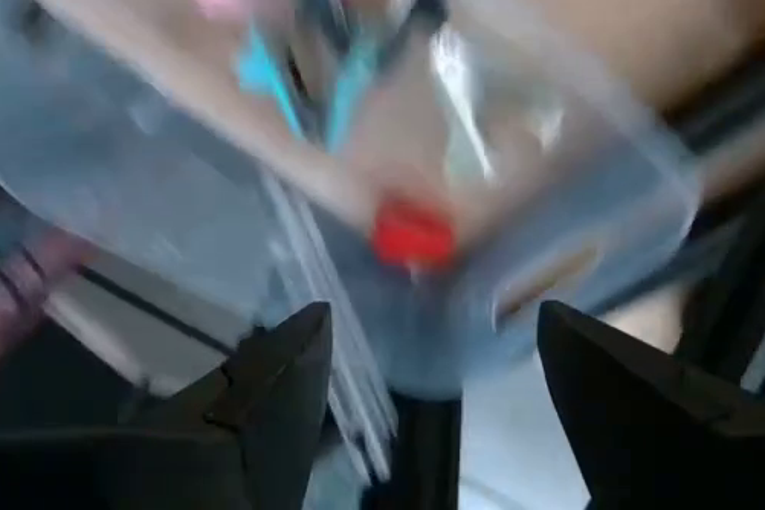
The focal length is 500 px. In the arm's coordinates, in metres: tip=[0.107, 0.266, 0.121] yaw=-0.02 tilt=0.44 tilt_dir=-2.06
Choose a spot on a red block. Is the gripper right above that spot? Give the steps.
Red block: at (416, 235)
Spot straight below the gripper: (489, 70)
Error right in the image ~ -0.027 m
Error up in the image ~ -0.090 m
Image right, in the arm's axes = (cos(yaw), sin(yaw)) = (cos(-0.02), sin(-0.02)) = (1.000, -0.020)
Image up, in the arm's axes = (-sin(yaw), cos(yaw)) = (0.020, 1.000)
Move = error right * image right + error up * image up = -0.027 * (1.000, -0.020) + (-0.090) * (0.020, 1.000) = (-0.029, -0.089) m
Target = tip + move = (0.107, 0.266) + (-0.029, -0.089) = (0.078, 0.177) m
Length of the move = sqrt((-0.029)**2 + (-0.089)**2) = 0.094 m
Lined up (within 0.02 m)? 0.094 >= 0.02, so no
